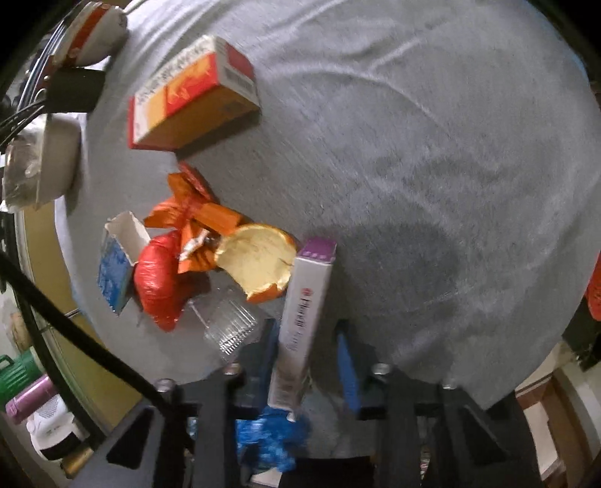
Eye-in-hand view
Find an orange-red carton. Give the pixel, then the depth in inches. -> (188, 94), 3.4 in
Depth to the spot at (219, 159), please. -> 5.6 in.
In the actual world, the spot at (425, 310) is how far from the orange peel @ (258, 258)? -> 4.2 in.
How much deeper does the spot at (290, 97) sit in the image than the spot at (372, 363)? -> 1.3 in.
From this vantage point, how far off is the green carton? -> Not visible.
